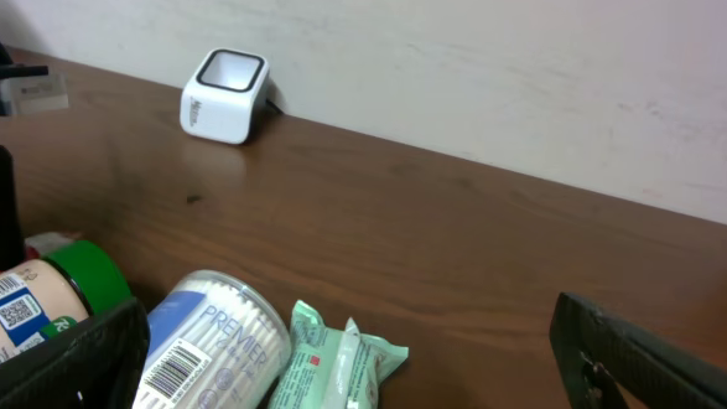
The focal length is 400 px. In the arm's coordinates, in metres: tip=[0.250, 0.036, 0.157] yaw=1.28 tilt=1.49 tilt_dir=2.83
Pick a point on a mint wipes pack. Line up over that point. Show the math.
Mint wipes pack: pixel (343, 361)
Spot straight below the gripper: below the picture
Gap right in the picture ≈ 0.022 m
Gap up in the picture ≈ 0.092 m
Picture right, in the arm's axes = (cos(yaw), sin(yaw)) = (cos(1.28), sin(1.28)) = (0.287, 0.958)
Picture up, in the arm's axes = (-sin(yaw), cos(yaw)) = (-0.958, 0.287)
Move = gap right · picture right + gap up · picture up = 0.022 · (0.287, 0.958) + 0.092 · (-0.958, 0.287) = (-0.082, 0.047) m
New position = tip + move = (0.250, 0.036) + (-0.082, 0.047) = (0.168, 0.083) m
Length of the move = √((-0.082)² + 0.047²) = 0.095 m
Lined up to begin with (within 0.02 m)? 0.095 ≥ 0.02, so no
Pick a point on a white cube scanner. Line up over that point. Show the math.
White cube scanner: pixel (223, 99)
Spot straight below the gripper: below the picture
Gap right in the picture ≈ -0.132 m
Gap up in the picture ≈ 0.408 m
Picture right, in the arm's axes = (cos(yaw), sin(yaw)) = (cos(1.28), sin(1.28)) = (0.287, 0.958)
Picture up, in the arm's axes = (-sin(yaw), cos(yaw)) = (-0.958, 0.287)
Move = gap right · picture right + gap up · picture up = -0.132 · (0.287, 0.958) + 0.408 · (-0.958, 0.287) = (-0.429, -0.009) m
New position = tip + move = (0.250, 0.036) + (-0.429, -0.009) = (-0.179, 0.027) m
Length of the move = √((-0.429)² + (-0.009)²) = 0.429 m
Lined up to begin with (within 0.02 m)? 0.429 ≥ 0.02, so no
